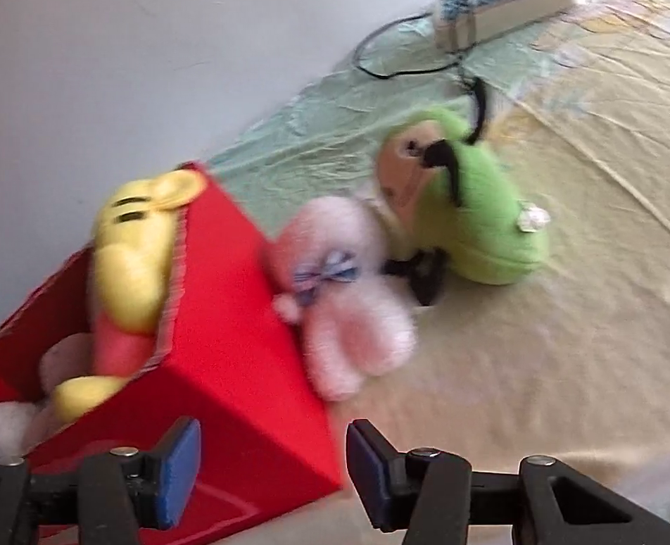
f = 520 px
The image puts the spot at [349, 369] at a depth of 11 inches.
From where the picture was taken, the spot at [310, 193] is about 19 inches away.
The distance from the camera to the spot at [495, 91] comes out to 17 inches.
The depth of the spot at [41, 185] is 29 inches.
The direct distance between the spot at [495, 91] and the spot at [41, 185] works out to 27 inches.
